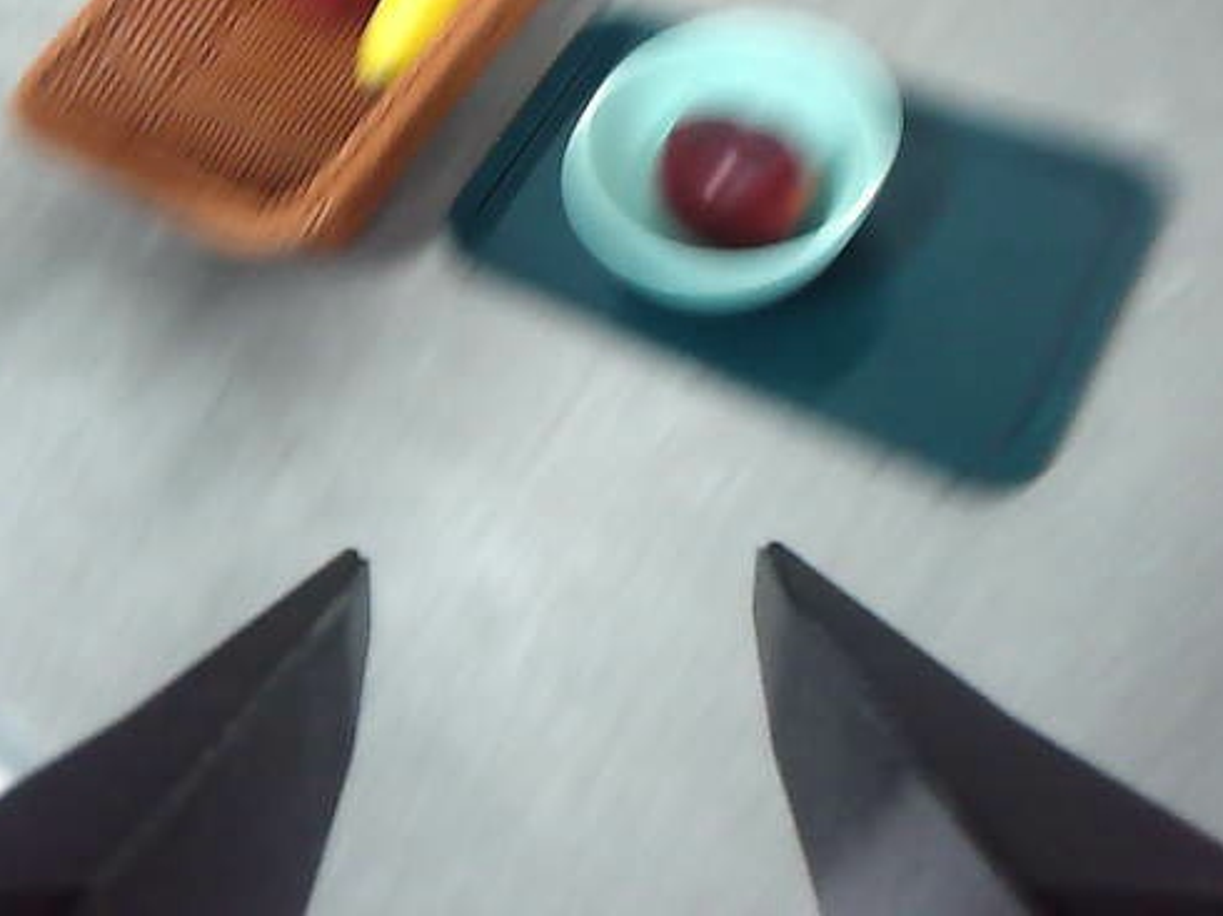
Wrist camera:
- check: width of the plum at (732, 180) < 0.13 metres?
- Yes
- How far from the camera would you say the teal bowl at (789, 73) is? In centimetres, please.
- Approximately 45.6 centimetres.
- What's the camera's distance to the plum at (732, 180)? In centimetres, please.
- 42.0 centimetres.
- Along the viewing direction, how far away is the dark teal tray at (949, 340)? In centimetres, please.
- Its depth is about 42.8 centimetres.
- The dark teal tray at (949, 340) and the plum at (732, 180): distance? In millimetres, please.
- About 103 millimetres.
